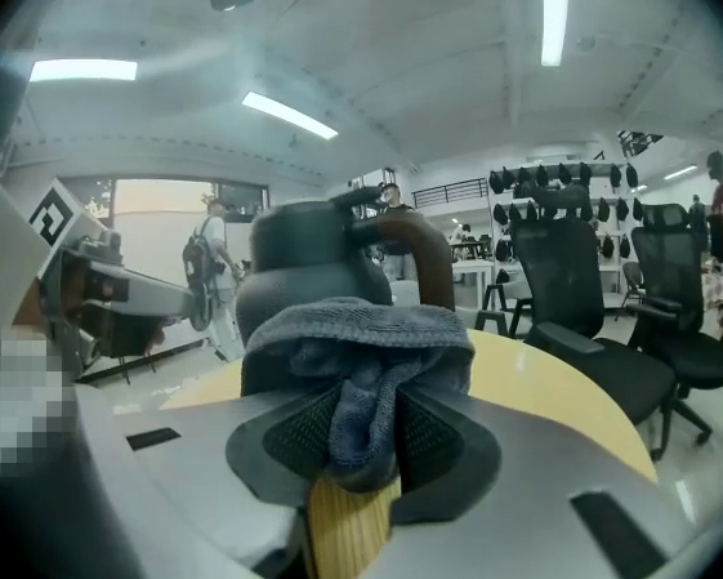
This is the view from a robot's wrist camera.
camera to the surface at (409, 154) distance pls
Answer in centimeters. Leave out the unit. 308.0
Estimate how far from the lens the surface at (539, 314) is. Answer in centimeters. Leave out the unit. 59.6
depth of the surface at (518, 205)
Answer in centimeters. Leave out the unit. 177.1
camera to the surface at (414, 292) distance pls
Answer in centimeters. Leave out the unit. 84.1
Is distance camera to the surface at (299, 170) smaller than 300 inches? Yes.
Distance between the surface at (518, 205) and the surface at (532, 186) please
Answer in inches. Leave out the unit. 67.2
